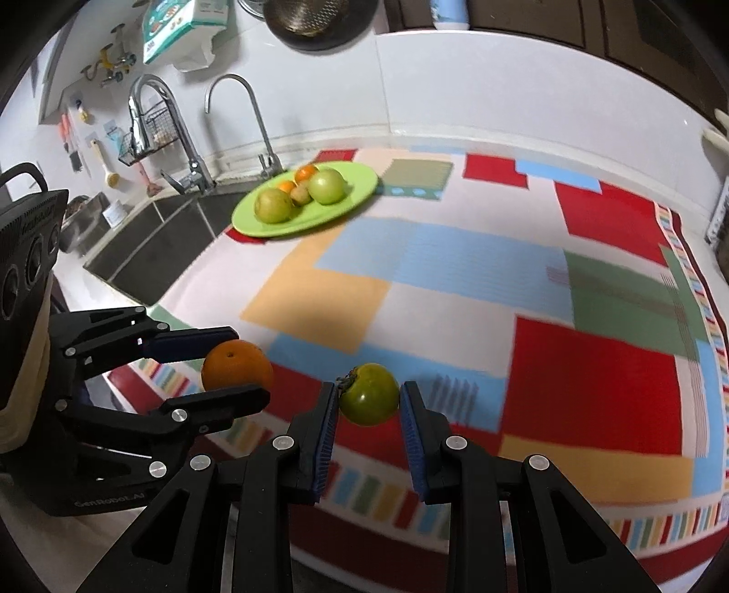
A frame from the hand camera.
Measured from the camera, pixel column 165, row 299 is 11.3 in away.
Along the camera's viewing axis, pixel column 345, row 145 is 19.4 in out.
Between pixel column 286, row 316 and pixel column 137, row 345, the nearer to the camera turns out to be pixel column 137, row 345.
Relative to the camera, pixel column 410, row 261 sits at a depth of 10.6 in.
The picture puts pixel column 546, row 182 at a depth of 13.5 in.
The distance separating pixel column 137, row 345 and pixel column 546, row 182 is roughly 20.6 in.
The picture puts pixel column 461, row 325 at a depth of 8.4 in.
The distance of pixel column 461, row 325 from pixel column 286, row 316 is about 5.9 in.
